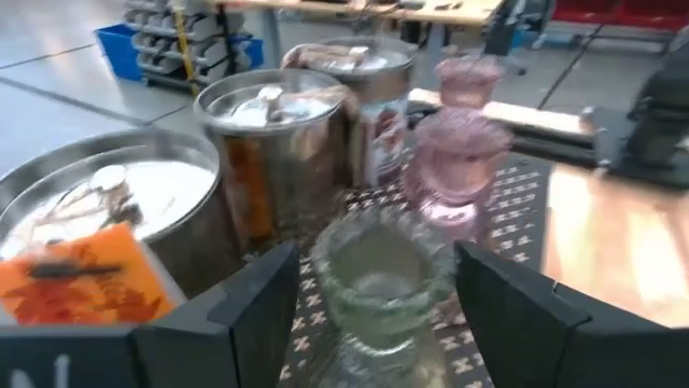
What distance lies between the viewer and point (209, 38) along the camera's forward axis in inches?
100.40

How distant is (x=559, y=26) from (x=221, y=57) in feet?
11.03

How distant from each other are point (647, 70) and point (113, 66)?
486.0 centimetres

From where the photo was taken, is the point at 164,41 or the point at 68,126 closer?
the point at 68,126

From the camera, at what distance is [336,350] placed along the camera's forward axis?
16.5 centimetres

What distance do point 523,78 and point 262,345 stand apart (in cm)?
362.3

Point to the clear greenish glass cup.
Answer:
[377,279]

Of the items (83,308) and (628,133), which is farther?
(628,133)

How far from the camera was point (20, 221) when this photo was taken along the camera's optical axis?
0.355 feet

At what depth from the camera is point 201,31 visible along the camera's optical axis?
248.3cm

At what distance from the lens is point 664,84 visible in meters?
0.42

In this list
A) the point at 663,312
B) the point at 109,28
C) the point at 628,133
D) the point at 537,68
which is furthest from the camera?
the point at 537,68

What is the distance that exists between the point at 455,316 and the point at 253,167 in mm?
126

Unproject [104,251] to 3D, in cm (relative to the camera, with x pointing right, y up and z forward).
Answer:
(-6.3, -1.4, 9.0)

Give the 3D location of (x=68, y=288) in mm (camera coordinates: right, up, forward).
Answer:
(-71, -23, 88)

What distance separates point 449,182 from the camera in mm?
148

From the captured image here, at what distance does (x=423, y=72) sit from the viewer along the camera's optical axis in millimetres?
2159

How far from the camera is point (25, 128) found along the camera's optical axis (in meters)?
2.42
